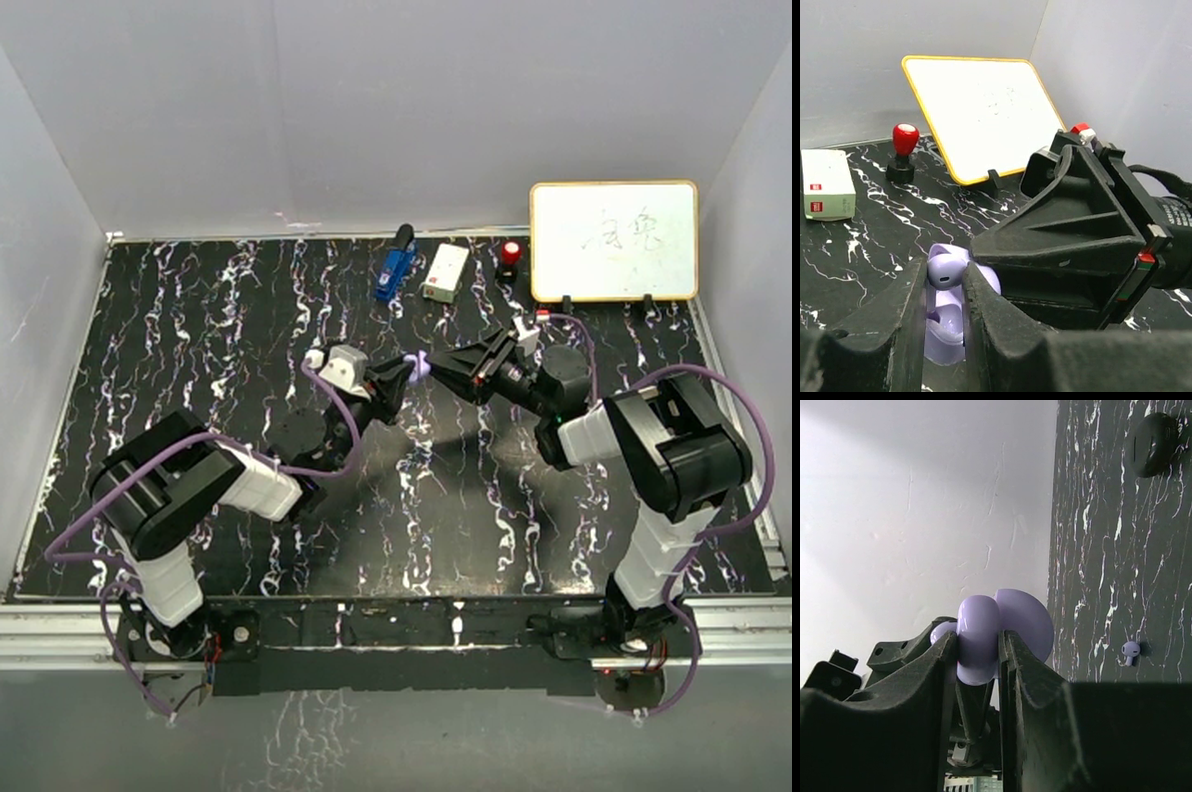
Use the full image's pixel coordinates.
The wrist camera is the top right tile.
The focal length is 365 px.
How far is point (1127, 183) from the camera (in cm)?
20.6
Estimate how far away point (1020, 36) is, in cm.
70.7
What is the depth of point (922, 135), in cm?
66.9
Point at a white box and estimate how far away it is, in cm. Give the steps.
Location: (828, 183)
Edges: (803, 186), (853, 183)
Apparent size = sqrt((853 - 803)^2 + (186 - 183)^2) = 50 px
True size: about 5.5 cm
Distance from the camera = focal length * true size / apparent size = 365 * 5.5 / 50 = 40.1 cm
